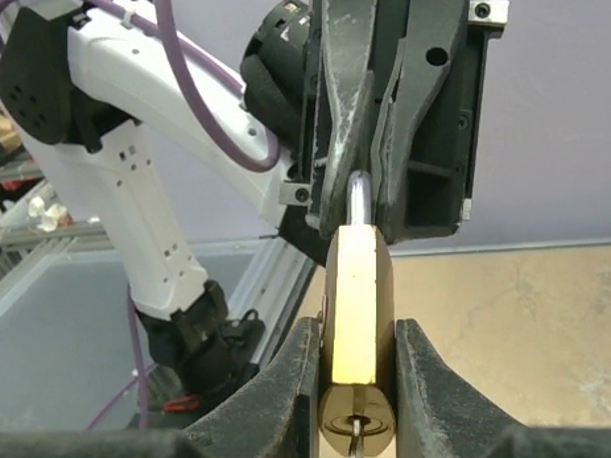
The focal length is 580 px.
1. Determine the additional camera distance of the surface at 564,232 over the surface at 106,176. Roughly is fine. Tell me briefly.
The surface at 564,232 sits 27 centimetres further back.
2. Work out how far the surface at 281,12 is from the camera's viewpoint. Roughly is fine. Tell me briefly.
The camera is 31 centimetres from the surface at 281,12.
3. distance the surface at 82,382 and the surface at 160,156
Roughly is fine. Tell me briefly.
Just about 34 centimetres.
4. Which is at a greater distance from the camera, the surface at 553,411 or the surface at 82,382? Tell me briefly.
The surface at 82,382 is the farther one.
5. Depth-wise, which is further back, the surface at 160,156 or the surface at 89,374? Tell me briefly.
The surface at 160,156 is the more distant one.
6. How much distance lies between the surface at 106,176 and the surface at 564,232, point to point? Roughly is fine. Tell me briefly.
My estimate is 59 centimetres.
